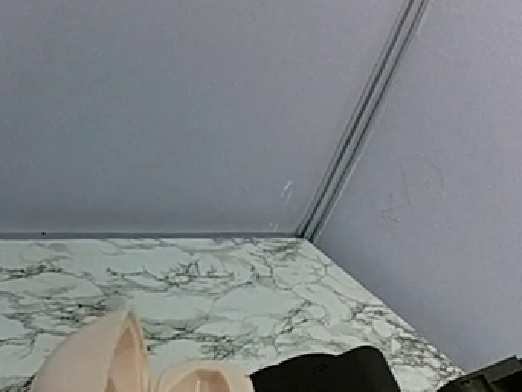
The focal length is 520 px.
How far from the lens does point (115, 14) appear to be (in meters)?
0.57

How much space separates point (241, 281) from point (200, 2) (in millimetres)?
386

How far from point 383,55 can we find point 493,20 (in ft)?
0.71

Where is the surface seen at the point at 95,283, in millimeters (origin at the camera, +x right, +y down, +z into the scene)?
(-191, 100, 569)

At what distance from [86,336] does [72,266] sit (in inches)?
20.90

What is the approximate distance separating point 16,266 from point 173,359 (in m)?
0.21

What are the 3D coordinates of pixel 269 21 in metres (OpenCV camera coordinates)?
(0.016, -0.253, 0.724)

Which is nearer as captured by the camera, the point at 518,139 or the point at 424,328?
the point at 518,139

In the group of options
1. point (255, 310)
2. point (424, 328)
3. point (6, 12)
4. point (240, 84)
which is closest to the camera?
point (6, 12)

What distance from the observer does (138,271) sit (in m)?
0.63

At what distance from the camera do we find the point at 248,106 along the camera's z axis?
780 millimetres

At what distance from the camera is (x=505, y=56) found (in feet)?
2.60

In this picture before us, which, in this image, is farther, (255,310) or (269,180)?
(269,180)

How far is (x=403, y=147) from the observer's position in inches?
36.25

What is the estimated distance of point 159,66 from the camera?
645 millimetres

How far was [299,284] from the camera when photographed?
0.79 meters

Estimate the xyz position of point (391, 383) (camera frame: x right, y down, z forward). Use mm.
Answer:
(55, 75, 196)

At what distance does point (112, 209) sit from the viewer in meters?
0.70

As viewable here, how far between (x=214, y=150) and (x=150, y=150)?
0.372ft

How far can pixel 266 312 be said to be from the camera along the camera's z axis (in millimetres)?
673

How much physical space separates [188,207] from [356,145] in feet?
1.19

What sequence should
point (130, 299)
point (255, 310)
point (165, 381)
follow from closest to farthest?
point (165, 381)
point (130, 299)
point (255, 310)
